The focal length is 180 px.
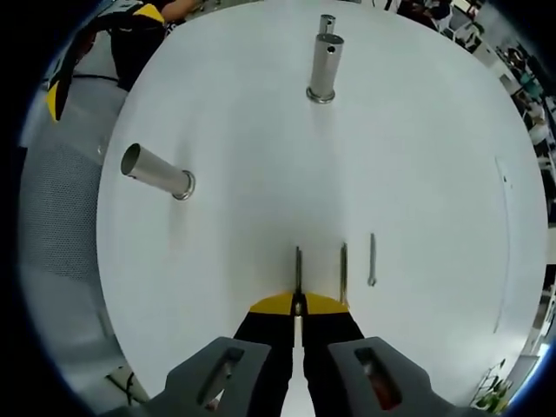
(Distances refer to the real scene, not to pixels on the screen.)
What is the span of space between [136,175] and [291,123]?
0.394 ft

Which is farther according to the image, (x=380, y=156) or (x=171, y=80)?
(x=171, y=80)

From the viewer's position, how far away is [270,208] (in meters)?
0.131

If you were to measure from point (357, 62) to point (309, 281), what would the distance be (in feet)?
0.767

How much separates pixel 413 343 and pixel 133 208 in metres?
0.301

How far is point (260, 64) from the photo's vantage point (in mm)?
153

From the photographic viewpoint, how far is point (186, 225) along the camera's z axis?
0.429 ft

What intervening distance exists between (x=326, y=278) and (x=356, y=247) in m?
0.031

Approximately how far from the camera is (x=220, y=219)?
0.428 feet

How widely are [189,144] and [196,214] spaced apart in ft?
0.214

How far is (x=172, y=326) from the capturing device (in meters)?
0.119

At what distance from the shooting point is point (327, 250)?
12.5cm

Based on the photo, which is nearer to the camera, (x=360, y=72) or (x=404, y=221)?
(x=404, y=221)

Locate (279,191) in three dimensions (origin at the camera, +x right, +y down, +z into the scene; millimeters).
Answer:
(-7, -15, 132)

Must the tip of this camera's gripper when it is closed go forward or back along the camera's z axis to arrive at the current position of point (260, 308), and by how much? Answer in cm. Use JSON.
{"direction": "back", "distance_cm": 3.8}

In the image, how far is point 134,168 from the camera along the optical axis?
72 mm

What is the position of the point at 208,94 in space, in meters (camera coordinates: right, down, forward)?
(-0.083, -0.123, 0.149)

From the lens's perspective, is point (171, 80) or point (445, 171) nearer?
point (445, 171)

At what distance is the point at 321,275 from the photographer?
12.3 cm

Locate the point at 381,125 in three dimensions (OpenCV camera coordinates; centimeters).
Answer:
(8.3, -7.9, 13.8)

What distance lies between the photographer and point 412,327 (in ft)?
0.371

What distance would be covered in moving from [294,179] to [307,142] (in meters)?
0.033

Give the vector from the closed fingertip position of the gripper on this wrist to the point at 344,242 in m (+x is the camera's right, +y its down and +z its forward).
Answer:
(0.035, -0.041, 0.000)

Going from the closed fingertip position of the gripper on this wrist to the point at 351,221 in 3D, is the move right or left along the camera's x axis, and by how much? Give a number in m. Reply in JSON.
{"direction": "right", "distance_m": 0.041}

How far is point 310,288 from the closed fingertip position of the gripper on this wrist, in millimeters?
14
